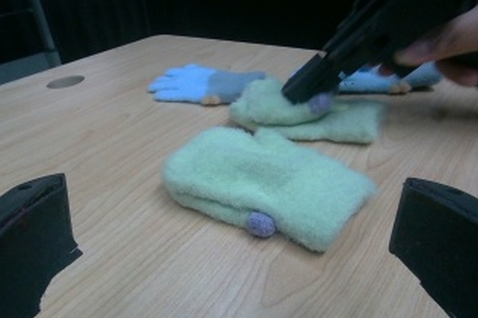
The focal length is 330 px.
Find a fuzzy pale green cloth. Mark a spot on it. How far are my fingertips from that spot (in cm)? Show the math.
Where the fingertips would meet: pixel (228, 198), depth ≈ 11.4 cm
Fuzzy pale green cloth: pixel (237, 174), depth ≈ 18.8 cm
Ahead = object depth − fingertip depth = 18.8 − 11.4 = 7.4 cm
Right of the fingertips ≈ 1.2 cm
Down from the fingertips ≈ -0.9 cm
Total distance = √(ahead² + right² + down²) = √(7.4² + 1.2² + (-0.9)²) = 7.6 cm
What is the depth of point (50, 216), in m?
0.08
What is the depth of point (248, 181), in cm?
18.6
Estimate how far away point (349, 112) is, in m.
0.25
